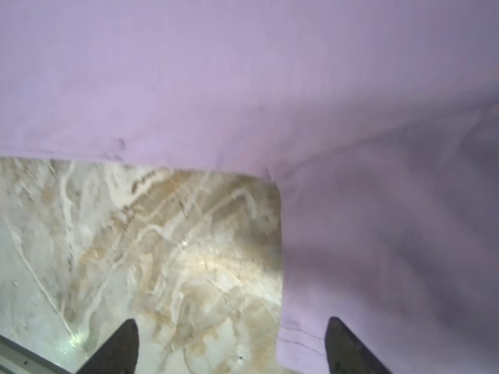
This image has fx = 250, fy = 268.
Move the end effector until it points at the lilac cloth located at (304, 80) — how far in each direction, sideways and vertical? 3.5 cm to the right, then 7.9 cm up
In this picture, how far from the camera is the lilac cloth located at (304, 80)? 11.3 cm
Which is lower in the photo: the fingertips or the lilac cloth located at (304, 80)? the fingertips
